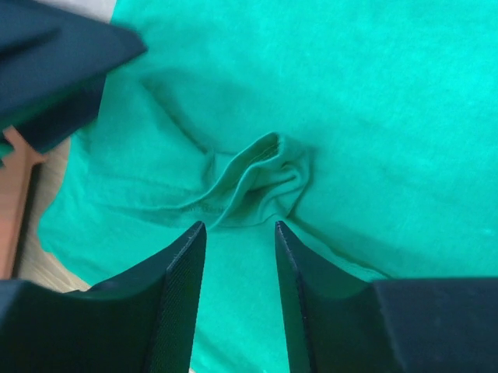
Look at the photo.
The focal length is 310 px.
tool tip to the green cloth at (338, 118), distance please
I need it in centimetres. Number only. 9.0
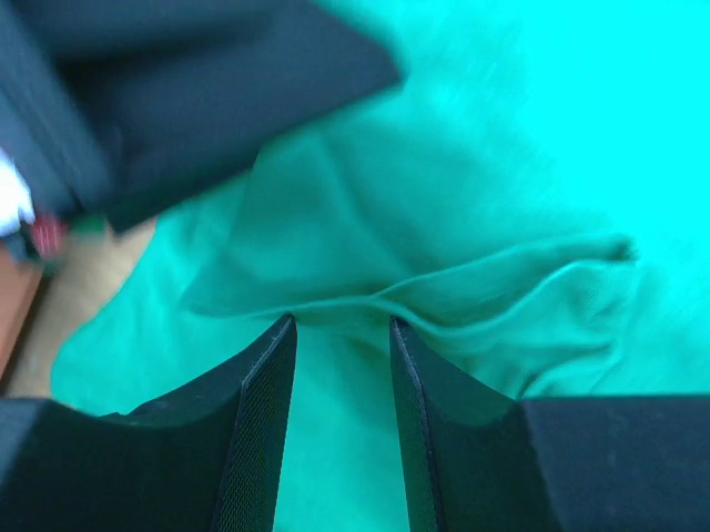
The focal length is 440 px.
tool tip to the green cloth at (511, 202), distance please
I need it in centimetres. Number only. 8.3
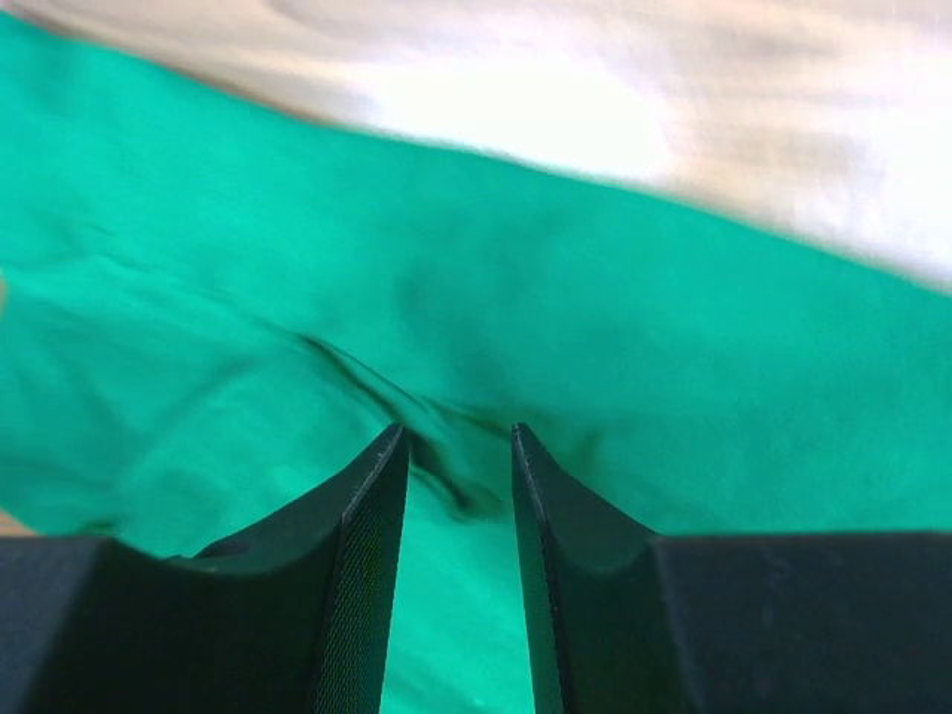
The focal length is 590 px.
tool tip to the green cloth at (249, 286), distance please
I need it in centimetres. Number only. 8.4
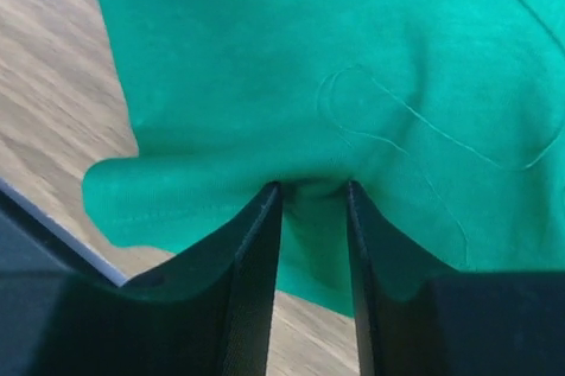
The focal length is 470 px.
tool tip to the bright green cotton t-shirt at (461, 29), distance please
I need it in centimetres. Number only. 6.7
